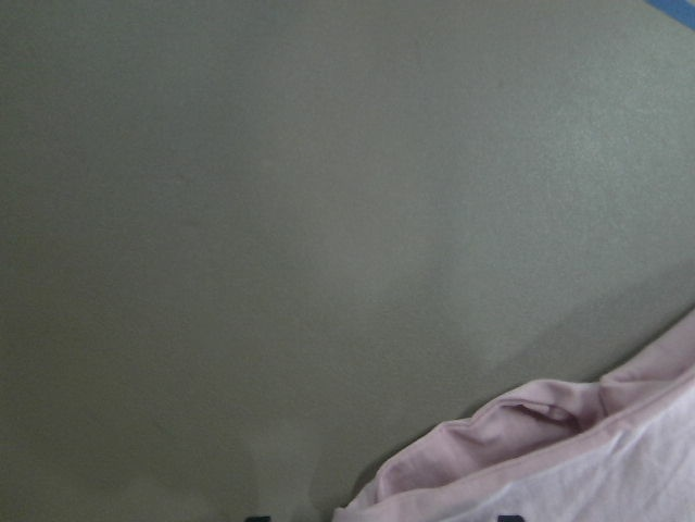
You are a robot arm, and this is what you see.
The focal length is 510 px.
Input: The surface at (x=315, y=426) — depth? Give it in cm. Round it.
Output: 17 cm
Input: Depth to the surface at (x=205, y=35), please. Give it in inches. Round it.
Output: 7 in
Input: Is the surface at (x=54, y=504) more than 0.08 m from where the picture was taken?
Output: yes
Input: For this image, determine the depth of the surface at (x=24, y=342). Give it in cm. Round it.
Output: 16 cm
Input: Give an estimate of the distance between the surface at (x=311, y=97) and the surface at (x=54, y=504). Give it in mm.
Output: 157 mm
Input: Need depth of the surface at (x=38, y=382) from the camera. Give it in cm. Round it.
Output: 16 cm
